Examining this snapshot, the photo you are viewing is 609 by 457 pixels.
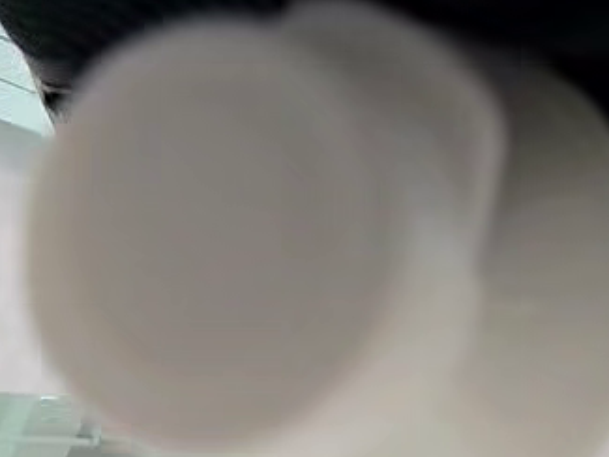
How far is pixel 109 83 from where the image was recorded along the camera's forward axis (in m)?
0.065

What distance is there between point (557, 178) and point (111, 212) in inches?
1.78

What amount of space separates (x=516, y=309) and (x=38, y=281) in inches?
1.98

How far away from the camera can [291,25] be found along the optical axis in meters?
0.065

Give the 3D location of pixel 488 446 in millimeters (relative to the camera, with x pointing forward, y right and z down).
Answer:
(63, 20, 24)

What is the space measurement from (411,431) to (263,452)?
2.0 centimetres

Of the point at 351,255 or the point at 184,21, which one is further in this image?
the point at 184,21

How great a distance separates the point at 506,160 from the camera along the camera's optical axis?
6.2 cm

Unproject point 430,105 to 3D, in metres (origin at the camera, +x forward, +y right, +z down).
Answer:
(0.064, 0.013, -0.012)

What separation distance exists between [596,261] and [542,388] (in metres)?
0.015

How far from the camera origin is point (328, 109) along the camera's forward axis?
0.059 meters

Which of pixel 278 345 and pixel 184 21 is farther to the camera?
pixel 184 21

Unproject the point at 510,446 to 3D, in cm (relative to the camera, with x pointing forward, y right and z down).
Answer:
(6.3, 2.3, 2.4)

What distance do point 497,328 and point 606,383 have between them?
0.52 inches

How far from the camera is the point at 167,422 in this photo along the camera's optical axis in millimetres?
54

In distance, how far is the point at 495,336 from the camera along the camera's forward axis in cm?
6.3

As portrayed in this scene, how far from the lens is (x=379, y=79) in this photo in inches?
2.49

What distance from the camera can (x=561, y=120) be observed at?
0.202 ft

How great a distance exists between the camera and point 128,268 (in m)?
0.058
